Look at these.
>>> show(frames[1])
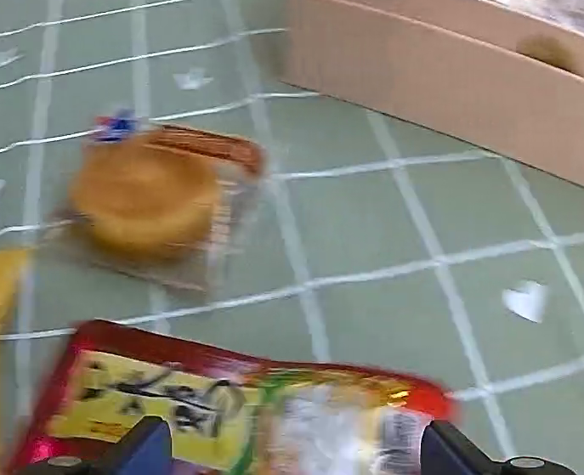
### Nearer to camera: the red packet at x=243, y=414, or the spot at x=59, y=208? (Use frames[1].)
the red packet at x=243, y=414

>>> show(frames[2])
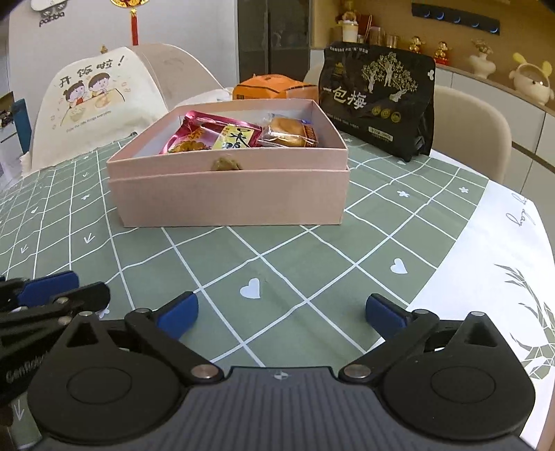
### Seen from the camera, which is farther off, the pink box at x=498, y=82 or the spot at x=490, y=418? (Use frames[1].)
My answer is the pink box at x=498, y=82.

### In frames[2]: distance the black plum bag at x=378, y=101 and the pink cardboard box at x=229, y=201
0.293 m

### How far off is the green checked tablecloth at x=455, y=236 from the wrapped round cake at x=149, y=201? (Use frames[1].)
0.111 m or so.

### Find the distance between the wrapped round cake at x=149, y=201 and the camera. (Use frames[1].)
Its depth is about 0.216 m.

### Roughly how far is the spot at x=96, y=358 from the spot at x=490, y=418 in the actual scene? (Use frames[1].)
Close to 0.125 m.

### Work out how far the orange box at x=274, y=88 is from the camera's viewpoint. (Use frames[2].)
Its depth is about 0.404 m.

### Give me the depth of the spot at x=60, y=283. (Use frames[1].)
Maybe 0.217 m.

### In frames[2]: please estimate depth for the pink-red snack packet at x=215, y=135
Close to 0.246 m.

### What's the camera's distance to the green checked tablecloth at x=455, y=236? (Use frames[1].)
The depth is 0.229 m.

